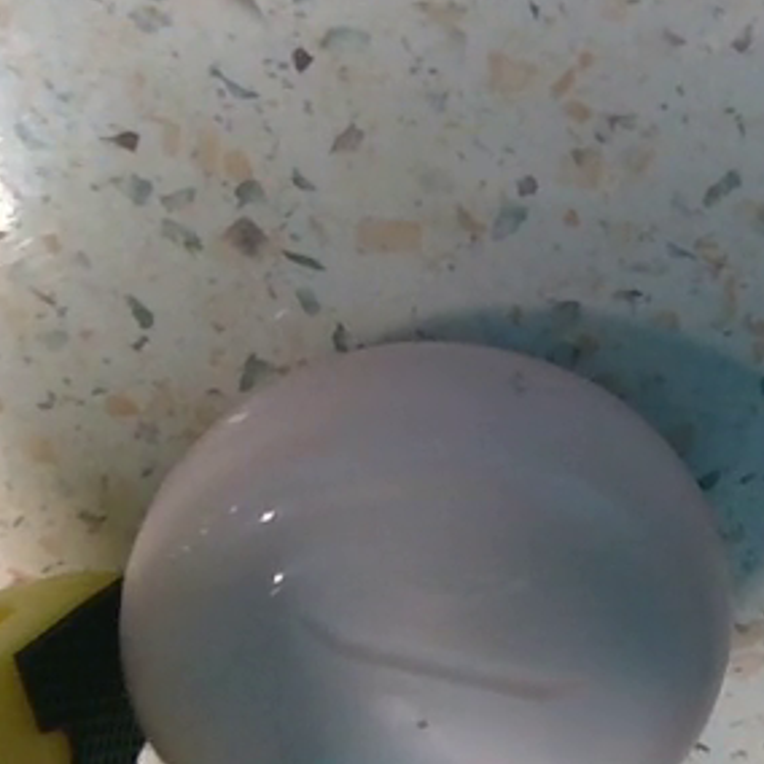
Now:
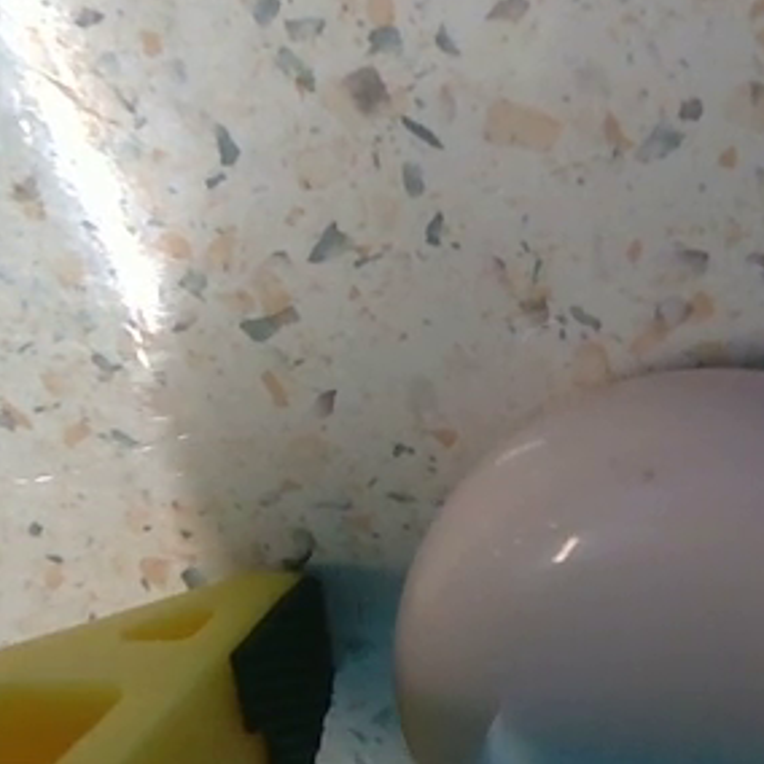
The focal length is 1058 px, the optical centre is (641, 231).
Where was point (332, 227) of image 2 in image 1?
[251, 357]
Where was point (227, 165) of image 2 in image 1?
[146, 328]
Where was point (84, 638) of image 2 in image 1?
moved
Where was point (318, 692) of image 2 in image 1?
on the gripper
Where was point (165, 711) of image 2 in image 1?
on the gripper
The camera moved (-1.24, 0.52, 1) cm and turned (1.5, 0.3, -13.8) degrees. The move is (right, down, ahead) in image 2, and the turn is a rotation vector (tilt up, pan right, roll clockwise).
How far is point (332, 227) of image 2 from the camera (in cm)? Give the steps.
In image 1: (251, 357)
Lens distortion: small
Without the rotation = (251, 357) rotated by (-1.5, -0.3, 13.8) degrees = (222, 287)
Disparity in x = 222 − 332 = -110 px
Pixels from centre = 222 − 641 = -419 px
Depth = (focal length × move right − pixels from centre × move ahead) / disparity = (1058 × (-1.24) − (-419) × 1) / (-110) = (-1311.92 − (-419)) / (-110) = -892.92 / (-110) = 8.1 cm
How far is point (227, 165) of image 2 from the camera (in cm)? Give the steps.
In image 1: (146, 328)
Lens distortion: small
Without the rotation = (146, 328) rotated by (-1.5, -0.3, 13.8) degrees = (126, 234)
Disparity in x = 126 − 227 = -101 px
Pixels from centre = 126 − 641 = -515 px
Depth = (focal length × move right − pixels from centre × move ahead) / disparity = (1058 × (-1.24) − (-515) × 1) / (-101) = (-1311.92 − (-515)) / (-101) = -796.92 / (-101) = 7.9 cm
